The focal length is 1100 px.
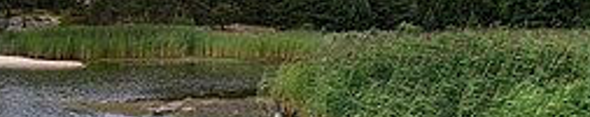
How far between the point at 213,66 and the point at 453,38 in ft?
100

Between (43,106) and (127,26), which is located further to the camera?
(127,26)

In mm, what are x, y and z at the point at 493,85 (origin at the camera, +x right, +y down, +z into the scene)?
(2636, 357, 14568)

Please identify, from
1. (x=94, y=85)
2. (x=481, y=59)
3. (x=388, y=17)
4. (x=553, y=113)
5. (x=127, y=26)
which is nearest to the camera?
(x=553, y=113)

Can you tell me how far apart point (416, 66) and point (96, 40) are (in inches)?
1738

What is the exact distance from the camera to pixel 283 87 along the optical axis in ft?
76.8

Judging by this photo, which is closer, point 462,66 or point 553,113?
point 553,113

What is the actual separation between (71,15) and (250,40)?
2595 centimetres

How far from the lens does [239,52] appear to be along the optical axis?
2201 inches

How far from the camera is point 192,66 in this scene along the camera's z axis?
153 ft

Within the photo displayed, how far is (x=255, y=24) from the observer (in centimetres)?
7994

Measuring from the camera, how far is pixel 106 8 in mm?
77487

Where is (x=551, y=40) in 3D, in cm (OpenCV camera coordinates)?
(354, -24, 1511)

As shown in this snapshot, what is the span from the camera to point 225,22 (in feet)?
256

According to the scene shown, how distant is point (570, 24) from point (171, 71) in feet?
102

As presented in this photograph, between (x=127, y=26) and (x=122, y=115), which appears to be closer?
(x=122, y=115)

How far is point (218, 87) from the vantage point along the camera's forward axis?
32770 mm

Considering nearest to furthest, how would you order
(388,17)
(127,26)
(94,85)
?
(94,85)
(127,26)
(388,17)

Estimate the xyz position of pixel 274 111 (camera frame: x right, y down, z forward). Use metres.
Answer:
(-0.45, 1.13, 23.75)

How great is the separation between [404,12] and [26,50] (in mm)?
28740

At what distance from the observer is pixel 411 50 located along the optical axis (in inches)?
648

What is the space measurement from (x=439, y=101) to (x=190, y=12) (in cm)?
6503

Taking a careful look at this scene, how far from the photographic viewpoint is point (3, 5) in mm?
78029
